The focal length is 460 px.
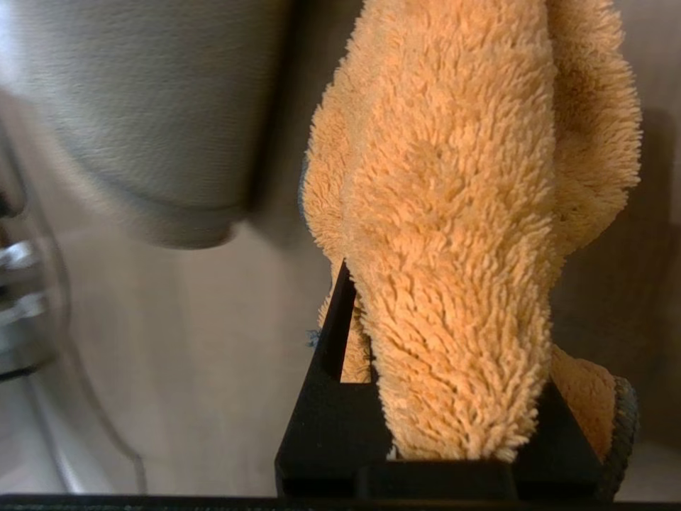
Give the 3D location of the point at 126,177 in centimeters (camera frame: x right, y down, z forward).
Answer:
(-10.4, -3.8, 23.2)

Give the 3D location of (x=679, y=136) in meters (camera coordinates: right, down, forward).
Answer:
(0.107, -0.038, 0.136)

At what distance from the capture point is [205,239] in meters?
0.29

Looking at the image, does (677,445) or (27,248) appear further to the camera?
(27,248)

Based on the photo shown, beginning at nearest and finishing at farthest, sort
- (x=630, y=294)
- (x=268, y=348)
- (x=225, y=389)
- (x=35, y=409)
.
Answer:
(x=630, y=294) < (x=268, y=348) < (x=225, y=389) < (x=35, y=409)

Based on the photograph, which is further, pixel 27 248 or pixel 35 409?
pixel 35 409

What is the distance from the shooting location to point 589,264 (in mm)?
170

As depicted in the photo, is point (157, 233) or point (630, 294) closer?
point (630, 294)

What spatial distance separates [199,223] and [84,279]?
0.49m

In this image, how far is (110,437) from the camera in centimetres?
91.2

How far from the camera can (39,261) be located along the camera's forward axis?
2.844 ft

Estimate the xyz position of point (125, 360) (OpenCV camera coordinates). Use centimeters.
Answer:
(-29.5, 14.6, 65.2)

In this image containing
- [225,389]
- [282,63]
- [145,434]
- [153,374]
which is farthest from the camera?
[145,434]

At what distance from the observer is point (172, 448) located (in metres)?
0.64

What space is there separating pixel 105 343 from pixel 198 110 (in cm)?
59.6

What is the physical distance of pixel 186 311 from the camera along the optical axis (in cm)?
44.5

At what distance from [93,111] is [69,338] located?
80.9 centimetres

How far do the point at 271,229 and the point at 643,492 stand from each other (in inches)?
9.59

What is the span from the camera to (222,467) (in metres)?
0.53

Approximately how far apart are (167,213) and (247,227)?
72 mm

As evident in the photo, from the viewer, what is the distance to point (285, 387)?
0.37m

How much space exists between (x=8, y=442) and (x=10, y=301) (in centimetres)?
68.1

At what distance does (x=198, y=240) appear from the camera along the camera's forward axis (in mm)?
284
